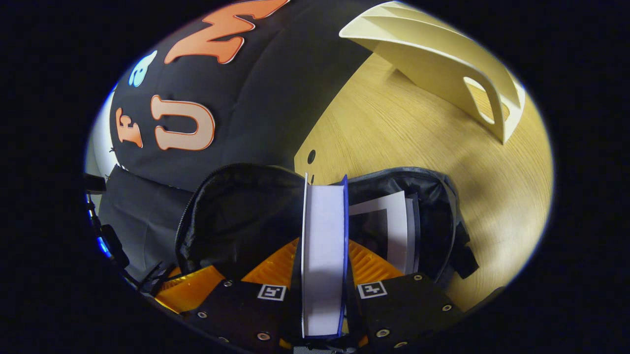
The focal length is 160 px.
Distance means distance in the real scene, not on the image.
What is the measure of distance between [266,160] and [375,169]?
544mm

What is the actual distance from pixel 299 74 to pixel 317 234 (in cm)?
50.9

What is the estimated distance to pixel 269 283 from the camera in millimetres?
75

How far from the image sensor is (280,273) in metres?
0.09

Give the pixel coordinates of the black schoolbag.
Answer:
(236, 216)

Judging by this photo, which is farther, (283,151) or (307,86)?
(283,151)

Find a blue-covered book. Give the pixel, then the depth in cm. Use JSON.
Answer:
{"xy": [322, 255], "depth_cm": 10.9}

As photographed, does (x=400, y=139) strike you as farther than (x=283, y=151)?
No

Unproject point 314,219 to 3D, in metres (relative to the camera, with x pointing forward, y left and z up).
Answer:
(0.125, 0.001, -0.036)

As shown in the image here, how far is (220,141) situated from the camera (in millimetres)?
533

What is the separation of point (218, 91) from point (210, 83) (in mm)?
48

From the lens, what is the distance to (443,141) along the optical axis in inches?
6.65

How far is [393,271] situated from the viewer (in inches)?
3.15

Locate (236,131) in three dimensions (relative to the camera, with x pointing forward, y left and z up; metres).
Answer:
(0.517, 0.304, 0.214)

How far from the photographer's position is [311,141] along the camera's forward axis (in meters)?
0.59

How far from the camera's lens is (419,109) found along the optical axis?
0.21 metres

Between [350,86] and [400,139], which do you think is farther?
[350,86]

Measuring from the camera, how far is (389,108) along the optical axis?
27.4 cm
